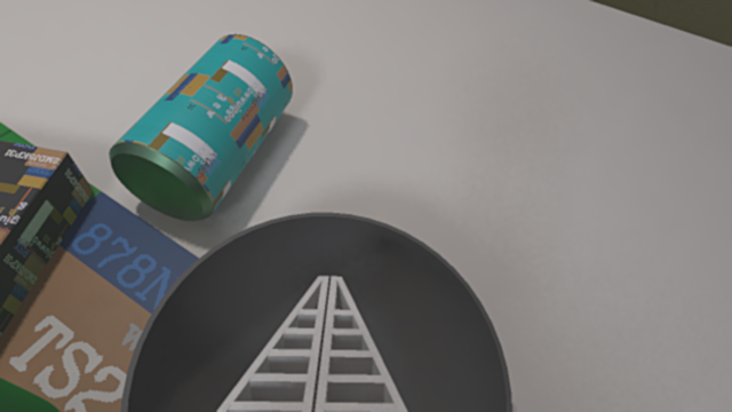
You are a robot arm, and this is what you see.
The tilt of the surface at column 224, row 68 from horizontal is 5 deg.
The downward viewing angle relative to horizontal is 54 deg.
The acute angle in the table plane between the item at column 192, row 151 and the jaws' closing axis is 72 deg.
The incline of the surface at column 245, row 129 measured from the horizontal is 66 deg.
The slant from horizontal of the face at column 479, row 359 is 73 deg.
